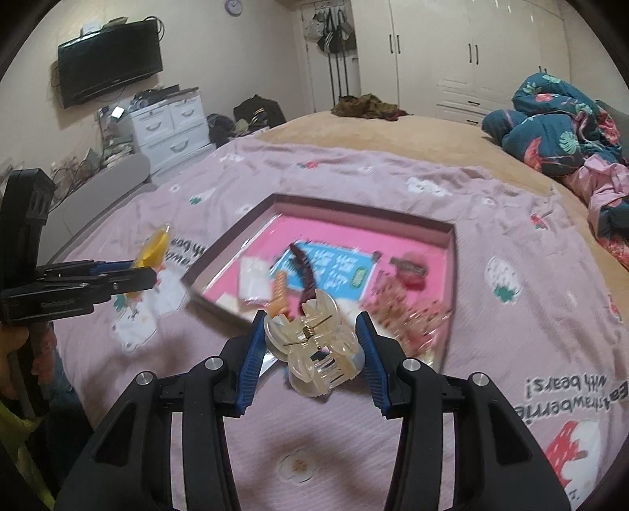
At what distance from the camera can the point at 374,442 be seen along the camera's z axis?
0.499ft

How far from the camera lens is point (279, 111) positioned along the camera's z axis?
2.056 m

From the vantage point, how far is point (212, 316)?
0.895 ft

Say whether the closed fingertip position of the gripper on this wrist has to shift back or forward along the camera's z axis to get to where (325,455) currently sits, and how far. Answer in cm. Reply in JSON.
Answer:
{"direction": "forward", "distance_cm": 1.9}

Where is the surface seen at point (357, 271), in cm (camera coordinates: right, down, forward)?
(5.7, 1.6, 30.0)

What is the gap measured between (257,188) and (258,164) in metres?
0.156

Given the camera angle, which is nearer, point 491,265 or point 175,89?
point 491,265

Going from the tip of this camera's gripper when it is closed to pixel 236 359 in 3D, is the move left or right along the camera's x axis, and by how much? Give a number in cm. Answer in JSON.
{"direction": "left", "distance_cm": 2.9}

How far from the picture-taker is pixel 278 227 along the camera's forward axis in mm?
396

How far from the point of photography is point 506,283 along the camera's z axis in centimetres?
23.6

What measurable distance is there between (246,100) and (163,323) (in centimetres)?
243.6

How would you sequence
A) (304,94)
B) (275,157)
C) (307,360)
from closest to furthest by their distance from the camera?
(307,360)
(275,157)
(304,94)

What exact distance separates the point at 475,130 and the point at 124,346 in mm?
1695

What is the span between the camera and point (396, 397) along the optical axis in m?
0.061

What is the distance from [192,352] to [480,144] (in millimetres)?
1224

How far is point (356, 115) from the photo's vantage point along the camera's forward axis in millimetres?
1195

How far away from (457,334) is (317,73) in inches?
139.26

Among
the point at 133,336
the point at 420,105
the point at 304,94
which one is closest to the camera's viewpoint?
the point at 133,336

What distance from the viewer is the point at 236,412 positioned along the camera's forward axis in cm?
6.1

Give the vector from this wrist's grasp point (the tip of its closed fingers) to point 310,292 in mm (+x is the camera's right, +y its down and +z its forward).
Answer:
(-3, -1, 119)

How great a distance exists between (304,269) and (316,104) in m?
3.471

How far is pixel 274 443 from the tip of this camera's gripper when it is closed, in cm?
12.9

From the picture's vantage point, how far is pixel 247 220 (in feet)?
1.224

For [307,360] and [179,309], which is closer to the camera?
[307,360]

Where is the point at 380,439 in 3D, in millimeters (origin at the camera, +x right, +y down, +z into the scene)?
(57, 151, 154)

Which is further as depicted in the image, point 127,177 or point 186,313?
point 127,177

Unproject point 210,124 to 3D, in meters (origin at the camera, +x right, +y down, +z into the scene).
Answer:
(-0.758, -1.001, 1.486)
